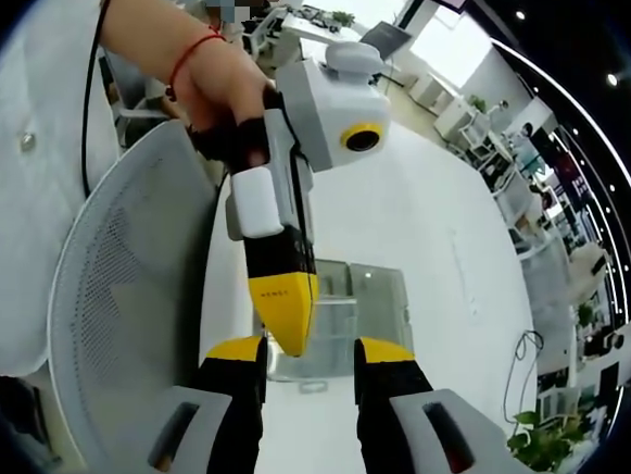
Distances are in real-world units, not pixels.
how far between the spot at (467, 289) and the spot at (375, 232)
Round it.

approx 31cm

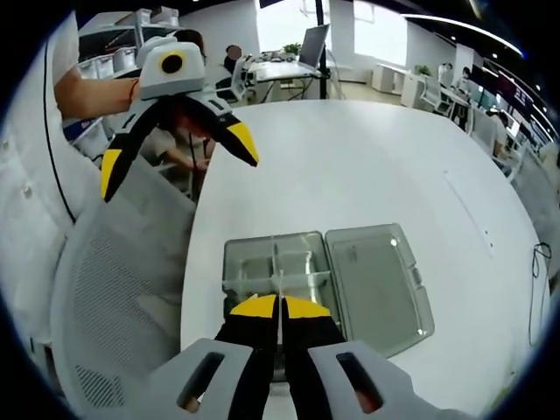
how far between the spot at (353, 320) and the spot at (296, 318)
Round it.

approx 12cm

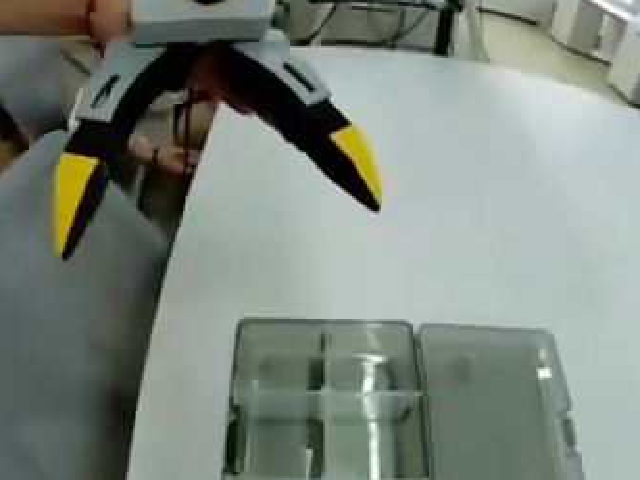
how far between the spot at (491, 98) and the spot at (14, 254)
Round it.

approx 67cm

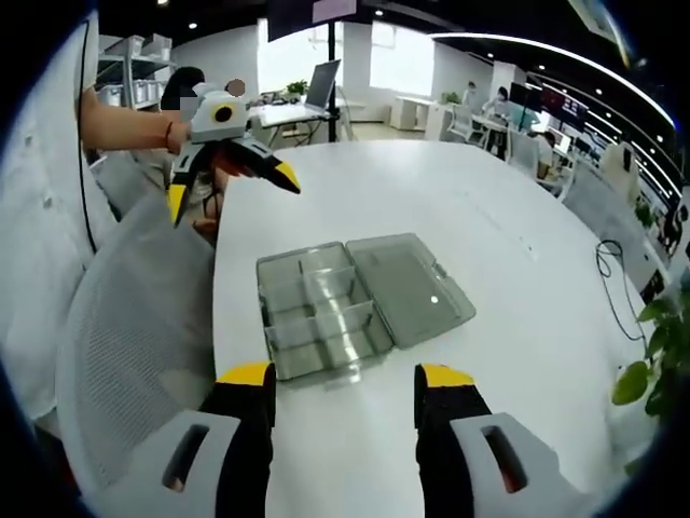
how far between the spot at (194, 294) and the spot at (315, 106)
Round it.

approx 90cm

